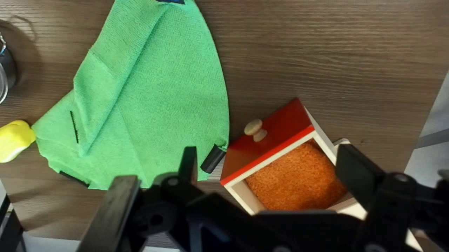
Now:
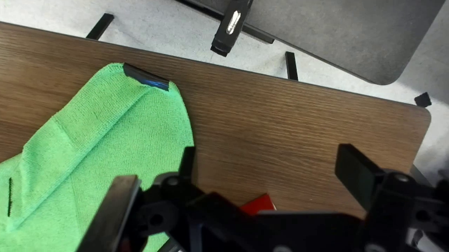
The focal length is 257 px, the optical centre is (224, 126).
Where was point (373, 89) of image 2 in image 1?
out of view
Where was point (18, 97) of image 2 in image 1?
[58, 37]
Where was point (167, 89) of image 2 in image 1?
[183, 2]
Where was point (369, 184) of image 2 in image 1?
on the gripper
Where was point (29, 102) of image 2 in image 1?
[68, 41]
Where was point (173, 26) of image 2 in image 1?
out of view
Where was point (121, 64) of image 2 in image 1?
out of view
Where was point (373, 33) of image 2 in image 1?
out of view
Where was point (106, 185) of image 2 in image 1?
[148, 108]
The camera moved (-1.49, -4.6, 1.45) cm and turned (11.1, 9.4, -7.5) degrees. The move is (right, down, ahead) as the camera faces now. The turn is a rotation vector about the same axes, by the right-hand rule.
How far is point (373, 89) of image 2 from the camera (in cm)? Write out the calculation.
Same point in image 1: out of view, so can't triangulate
Depth by eye ~ 99.4 cm
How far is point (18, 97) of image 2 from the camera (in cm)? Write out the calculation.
Same point in image 1: (58, 37)
Lens distortion: small
Corrected for the turn = (58, 37) rotated by (-11.1, -9.4, 7.5) degrees = (15, 58)
Shift in y = 58 - 97 = -39 px
Pixels from centre = 58 - 126 = -68 px
Depth = (focal length * move down - pixels from centre * move ahead) / shift = (257 * (-4.6) - (-68) * 1.45) / (-39) = (-1182.2 - (-98.6)) / (-39) = -1083.6 / (-39) = 27.8 cm
